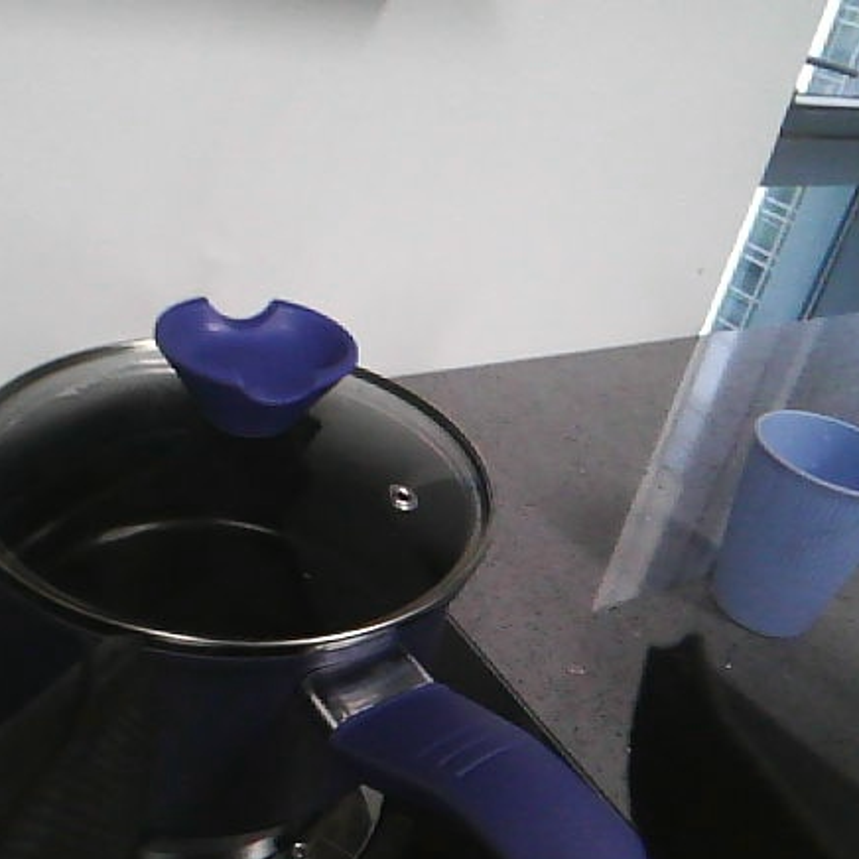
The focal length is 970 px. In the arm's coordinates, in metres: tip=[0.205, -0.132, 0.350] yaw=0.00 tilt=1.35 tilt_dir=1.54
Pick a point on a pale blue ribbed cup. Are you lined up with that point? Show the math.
Pale blue ribbed cup: at (820, 493)
Where the gripper would land, going straight down: below the image
Error right in the image ≈ 0.229 m
Error up in the image ≈ 0.292 m
Image right, in the arm's axes = (cos(yaw), sin(yaw)) = (cos(0.00), sin(0.00)) = (1.000, 0.000)
Image up, in the arm's axes = (-sin(yaw), cos(yaw)) = (0.000, 1.000)
Move = error right · image right + error up · image up = 0.229 · (1.000, 0.000) + 0.292 · (0.000, 1.000) = (0.229, 0.292) m
Goal = tip + move = (0.205, -0.132) + (0.229, 0.292) = (0.434, 0.160) m
Length of the move = √(0.229² + 0.292²) = 0.371 m
Lined up (within 0.02 m)? 0.371 ≥ 0.02, so no
